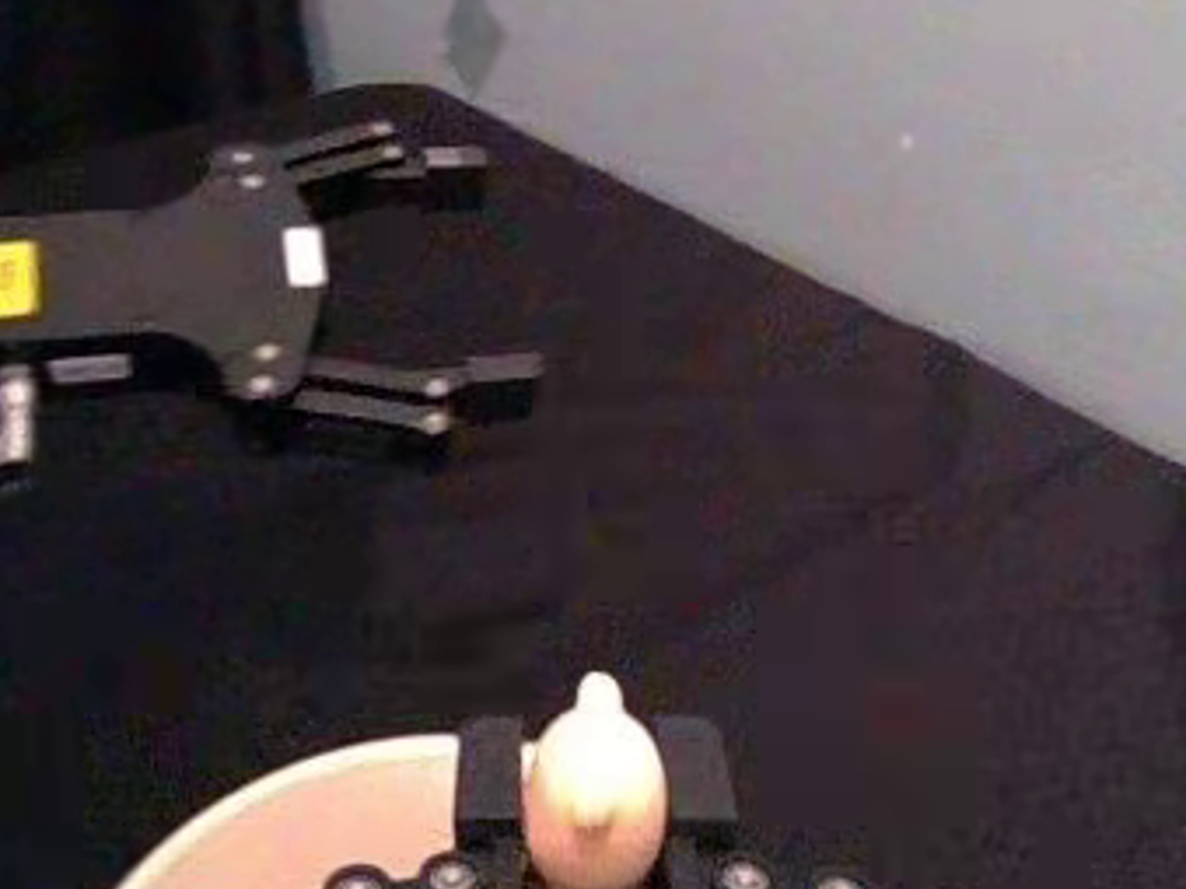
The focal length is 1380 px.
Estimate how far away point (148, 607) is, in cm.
43.9
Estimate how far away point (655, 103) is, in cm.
68.0
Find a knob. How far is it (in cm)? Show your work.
Position in the image: (589, 785)
Edge pixels: (526, 787), (666, 787)
Size in pixels = 666 - 526 = 140 px
True size ≈ 1.4 cm
Depth = focal length · true size / size in pixels = 1380 · 1.4 / 140 = 13.8 cm
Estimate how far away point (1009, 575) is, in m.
0.43
